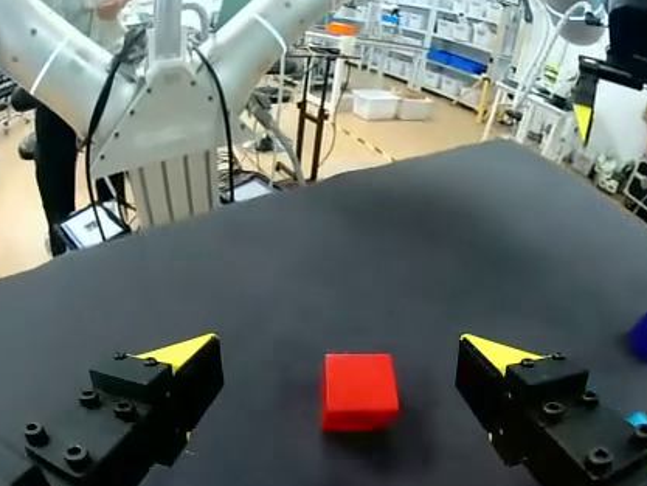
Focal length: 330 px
Distance of the spot at pixel x=188, y=44 from the lens, in centimetres? Roughly is fine.
41cm
Range to the red cube at x=359, y=390, in centimetres? Roughly is fine.
13cm
camera to the spot at pixel x=491, y=348 distance pls
(Unit: centimetres) Roughly is fine.
9cm
